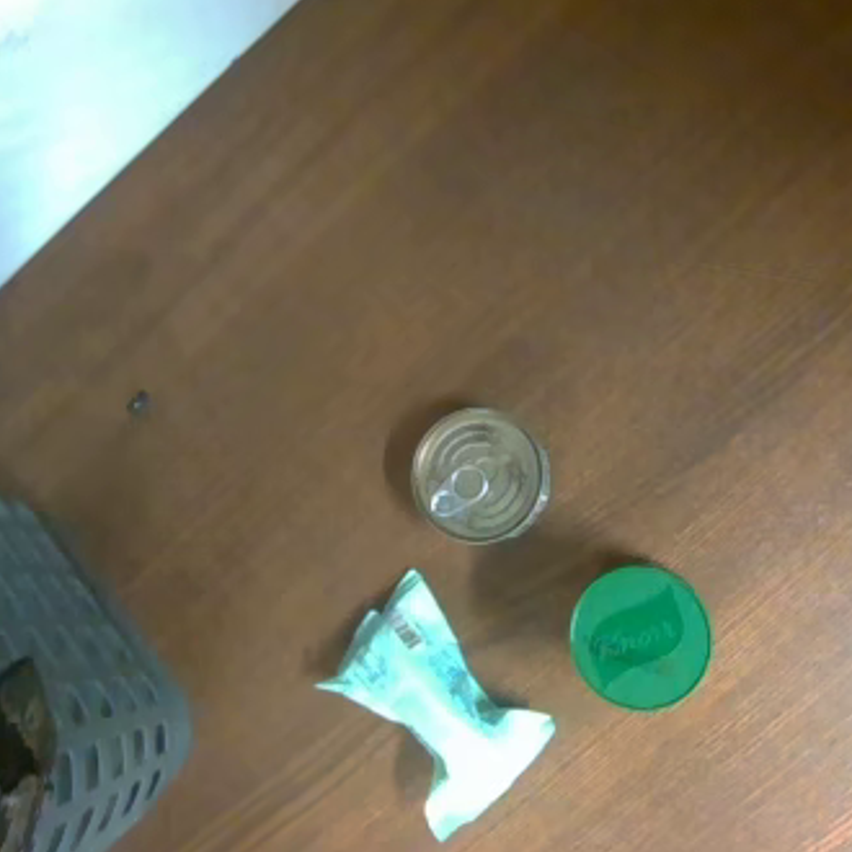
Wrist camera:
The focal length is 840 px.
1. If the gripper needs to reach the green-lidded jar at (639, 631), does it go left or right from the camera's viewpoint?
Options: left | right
right
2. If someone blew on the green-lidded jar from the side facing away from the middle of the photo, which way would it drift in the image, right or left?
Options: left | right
left
